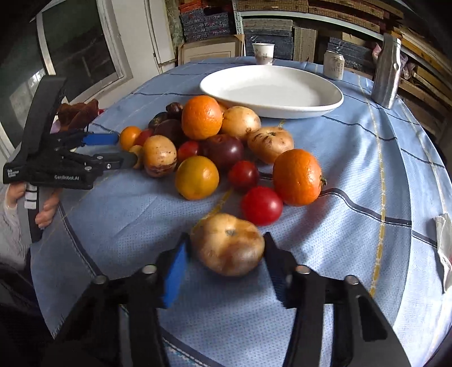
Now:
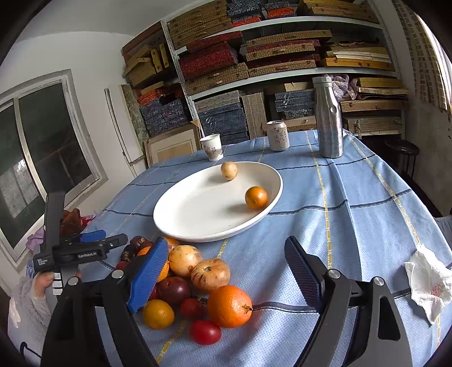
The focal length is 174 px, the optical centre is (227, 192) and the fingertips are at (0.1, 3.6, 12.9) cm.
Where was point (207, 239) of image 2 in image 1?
[264, 112]
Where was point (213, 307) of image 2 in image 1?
[282, 170]
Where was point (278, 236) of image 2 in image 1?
[335, 136]
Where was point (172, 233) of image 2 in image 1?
[224, 98]
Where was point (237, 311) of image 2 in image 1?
[313, 179]
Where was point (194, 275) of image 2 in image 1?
[255, 136]
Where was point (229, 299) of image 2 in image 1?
[308, 163]
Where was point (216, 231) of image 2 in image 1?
[276, 104]
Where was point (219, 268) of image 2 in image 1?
[287, 135]
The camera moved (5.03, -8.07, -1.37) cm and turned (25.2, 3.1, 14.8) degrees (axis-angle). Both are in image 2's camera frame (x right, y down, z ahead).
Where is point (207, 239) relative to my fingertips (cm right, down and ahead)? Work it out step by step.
Same point in image 1: (264, 112)
Lens distortion: too large to triangulate
Depth by eye ~ 23.1 cm
Right of the camera ~ -2.7 cm
Down from the camera ~ 6.5 cm
Offset = (right, down, depth) - fingertips = (-2.7, 6.5, 23.1) - (0.1, 3.6, 12.9) = (-2.8, 2.9, 10.2) cm
Between the fingers? no
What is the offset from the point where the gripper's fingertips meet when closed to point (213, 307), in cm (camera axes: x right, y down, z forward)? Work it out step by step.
Same point in image 1: (282, 170)
Lens distortion: too large to triangulate
Depth by eye ~ 13.7 cm
Right of the camera ~ -1.3 cm
Down from the camera ~ 10.7 cm
Offset = (right, down, depth) - fingertips = (-1.3, 10.7, 13.7) - (0.1, 3.6, 12.9) = (-1.4, 7.1, 0.8) cm
Between the fingers? no
